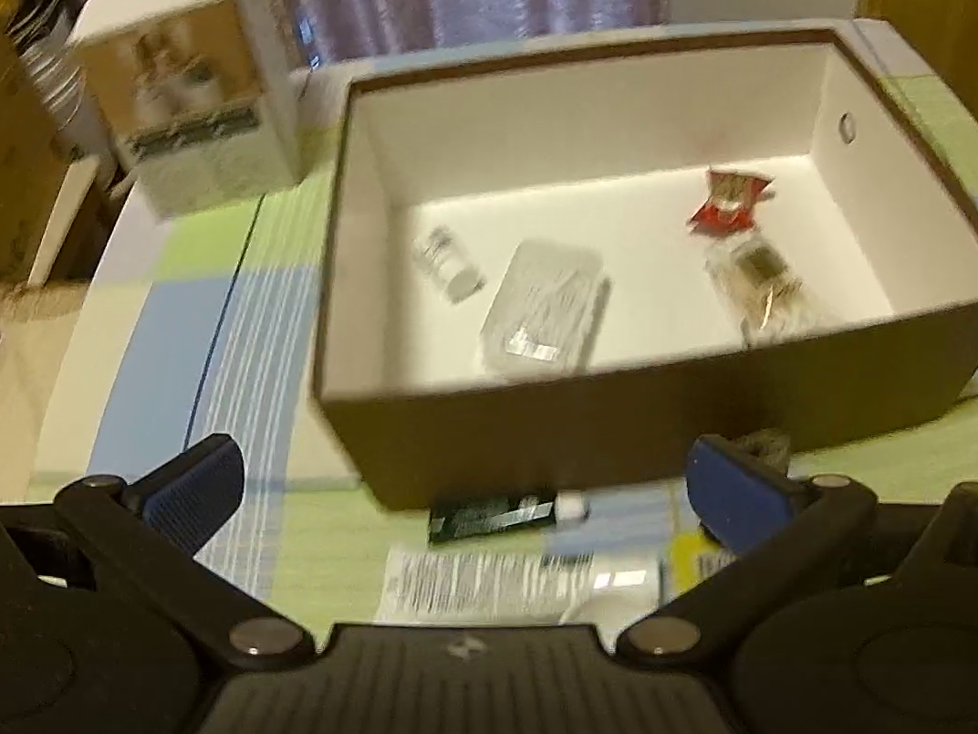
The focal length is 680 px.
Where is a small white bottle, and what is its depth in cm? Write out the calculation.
Location: (447, 265)
Endpoints: (422, 236), (472, 295)
Apparent size = sqrt((472 - 422)**2 + (295 - 236)**2) = 77 px
Physical size ~ 5.2 cm
Distance from the camera = focal length * physical size / apparent size = 680 * 5.2 / 77 = 45.9 cm
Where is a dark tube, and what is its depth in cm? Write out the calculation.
Location: (497, 516)
Endpoints: (429, 526), (584, 501)
Apparent size = sqrt((584 - 429)**2 + (526 - 501)**2) = 157 px
Physical size ~ 8.2 cm
Distance from the camera = focal length * physical size / apparent size = 680 * 8.2 / 157 = 35.5 cm
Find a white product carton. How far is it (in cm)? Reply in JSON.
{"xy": [187, 96], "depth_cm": 46.1}
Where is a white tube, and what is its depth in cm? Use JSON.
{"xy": [525, 580], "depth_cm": 30.0}
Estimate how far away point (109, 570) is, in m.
0.070
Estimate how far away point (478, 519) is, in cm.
33.5
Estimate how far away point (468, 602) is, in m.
0.304
